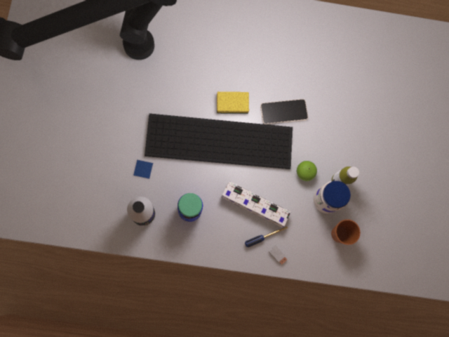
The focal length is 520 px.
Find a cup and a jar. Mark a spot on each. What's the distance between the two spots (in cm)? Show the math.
Cup: pixel (346, 232), depth ≈ 151.8 cm
Jar: pixel (332, 196), depth ≈ 142.5 cm
Gap in the image plane ≈ 12.6 cm
Depth gap = 151.8 − 142.5 = 9.3 cm
Total distance = √(gap in the image plane² + depth gap²) = √(12.6² + 9.3²) = 15.7 cm
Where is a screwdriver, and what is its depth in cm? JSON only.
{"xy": [260, 238], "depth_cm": 148.1}
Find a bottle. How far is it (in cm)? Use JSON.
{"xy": [346, 175], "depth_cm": 143.6}
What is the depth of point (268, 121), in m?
1.566
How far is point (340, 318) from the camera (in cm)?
212.8
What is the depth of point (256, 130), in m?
1.548
